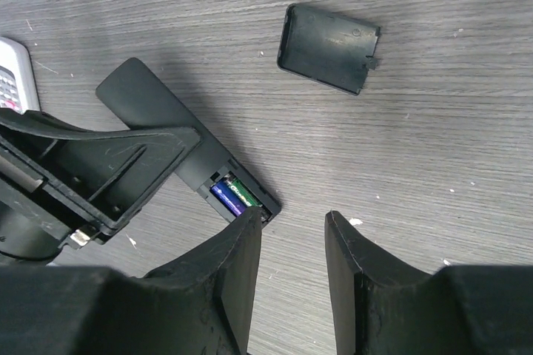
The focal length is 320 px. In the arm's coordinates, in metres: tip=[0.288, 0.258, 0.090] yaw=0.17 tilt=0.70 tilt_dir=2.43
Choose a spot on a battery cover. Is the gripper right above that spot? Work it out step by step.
Battery cover: pixel (328, 40)
Where the gripper would land: (349, 167)
Offset right in the image ≈ -0.016 m
Offset up in the image ≈ 0.079 m
Image right, in the arm's axes = (cos(yaw), sin(yaw)) = (cos(0.17), sin(0.17)) = (0.986, 0.169)
Image up, in the arm's axes = (-sin(yaw), cos(yaw)) = (-0.169, 0.986)
Move = offset right × image right + offset up × image up = -0.016 × (0.986, 0.169) + 0.079 × (-0.169, 0.986) = (-0.029, 0.075) m
Goal = tip + move = (0.288, 0.258) + (-0.029, 0.075) = (0.259, 0.333) m
Distance to move = √((-0.029)² + 0.075²) = 0.080 m
Lined up (within 0.02 m)? 0.080 ≥ 0.02, so no
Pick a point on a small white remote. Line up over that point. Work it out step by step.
Small white remote: pixel (7, 53)
Where the gripper would land: (349, 167)
Offset right in the image ≈ -0.364 m
Offset up in the image ≈ 0.074 m
Image right, in the arm's axes = (cos(yaw), sin(yaw)) = (cos(0.17), sin(0.17)) = (0.986, 0.169)
Image up, in the arm's axes = (-sin(yaw), cos(yaw)) = (-0.169, 0.986)
Move = offset right × image right + offset up × image up = -0.364 × (0.986, 0.169) + 0.074 × (-0.169, 0.986) = (-0.371, 0.011) m
Goal = tip + move = (0.288, 0.258) + (-0.371, 0.011) = (-0.083, 0.269) m
Distance to move = √((-0.371)² + 0.011²) = 0.371 m
Lined up before moving (within 0.02 m)? 0.371 ≥ 0.02, so no
